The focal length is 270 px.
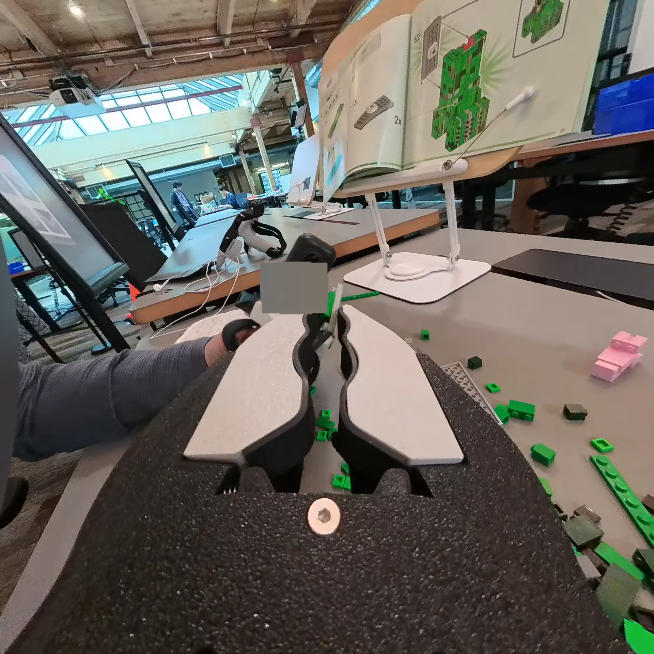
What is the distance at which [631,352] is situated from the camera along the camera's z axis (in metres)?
0.217

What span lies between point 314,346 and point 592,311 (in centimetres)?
32.7

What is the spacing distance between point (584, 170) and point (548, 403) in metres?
1.758

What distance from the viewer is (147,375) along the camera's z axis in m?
0.278

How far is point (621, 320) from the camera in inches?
10.78

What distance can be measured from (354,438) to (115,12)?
20.383 ft

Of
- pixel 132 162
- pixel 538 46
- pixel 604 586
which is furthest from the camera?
pixel 132 162

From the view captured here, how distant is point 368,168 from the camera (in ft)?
1.353

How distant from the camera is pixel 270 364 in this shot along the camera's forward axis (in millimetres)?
89

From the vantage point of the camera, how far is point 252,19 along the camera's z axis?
457.7 cm

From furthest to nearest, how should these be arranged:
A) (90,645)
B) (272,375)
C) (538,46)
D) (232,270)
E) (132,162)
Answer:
1. (132,162)
2. (232,270)
3. (538,46)
4. (272,375)
5. (90,645)

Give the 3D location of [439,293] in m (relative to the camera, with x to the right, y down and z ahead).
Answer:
(0.167, -0.050, 0.407)

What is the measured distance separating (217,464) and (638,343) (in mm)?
307

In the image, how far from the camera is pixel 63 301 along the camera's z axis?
13.031ft

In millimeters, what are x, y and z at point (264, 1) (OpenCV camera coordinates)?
(-979, -5074, 4273)

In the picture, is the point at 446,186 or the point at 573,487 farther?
the point at 446,186

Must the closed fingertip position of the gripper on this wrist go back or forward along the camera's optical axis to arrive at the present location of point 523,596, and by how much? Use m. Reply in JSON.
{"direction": "back", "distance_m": 0.102}

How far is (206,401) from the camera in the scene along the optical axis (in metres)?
0.076

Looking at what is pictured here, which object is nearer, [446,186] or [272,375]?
[272,375]

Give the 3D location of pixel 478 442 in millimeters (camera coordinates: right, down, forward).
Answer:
(37, 28, 66)

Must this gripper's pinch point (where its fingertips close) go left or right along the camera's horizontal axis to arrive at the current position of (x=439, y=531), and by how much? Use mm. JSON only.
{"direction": "right", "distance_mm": 19}

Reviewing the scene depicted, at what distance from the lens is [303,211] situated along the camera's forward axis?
1440mm

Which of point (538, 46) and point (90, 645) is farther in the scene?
point (538, 46)

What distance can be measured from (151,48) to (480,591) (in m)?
6.541

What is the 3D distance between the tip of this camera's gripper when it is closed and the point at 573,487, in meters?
0.182

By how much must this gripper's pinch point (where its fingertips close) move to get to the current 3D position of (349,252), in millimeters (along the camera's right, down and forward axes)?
(53, -166, 508)

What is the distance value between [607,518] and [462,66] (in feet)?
1.432
